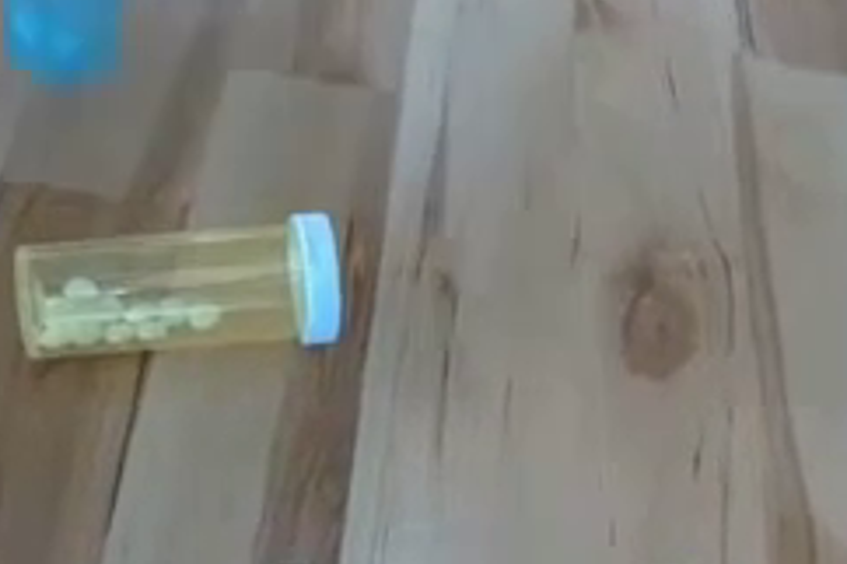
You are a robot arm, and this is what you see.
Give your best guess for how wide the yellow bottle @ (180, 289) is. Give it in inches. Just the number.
1.0

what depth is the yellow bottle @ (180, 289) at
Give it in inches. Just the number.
9.5

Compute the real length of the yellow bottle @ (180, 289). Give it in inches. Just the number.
2.6

